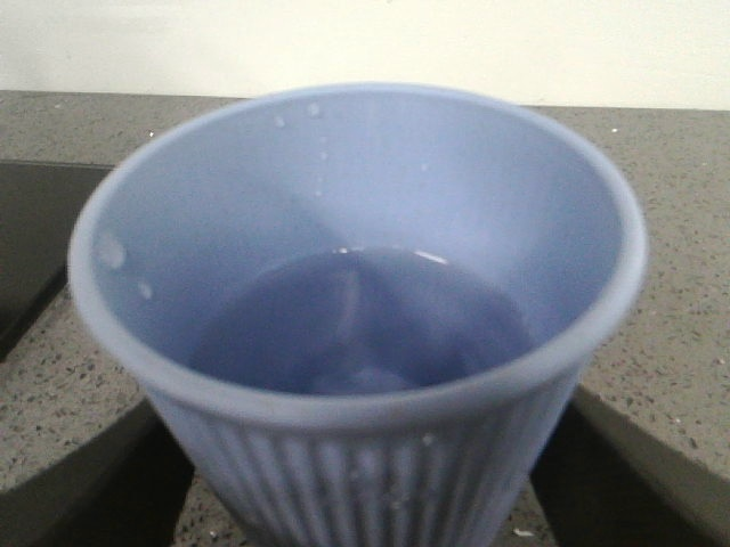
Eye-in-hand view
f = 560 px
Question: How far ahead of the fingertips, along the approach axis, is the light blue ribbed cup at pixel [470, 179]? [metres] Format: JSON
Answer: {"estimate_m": 0.008}

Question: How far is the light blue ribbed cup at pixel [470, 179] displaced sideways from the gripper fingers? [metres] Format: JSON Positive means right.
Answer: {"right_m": 0.019}

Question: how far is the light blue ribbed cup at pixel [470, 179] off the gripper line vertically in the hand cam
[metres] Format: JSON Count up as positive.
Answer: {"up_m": 0.048}

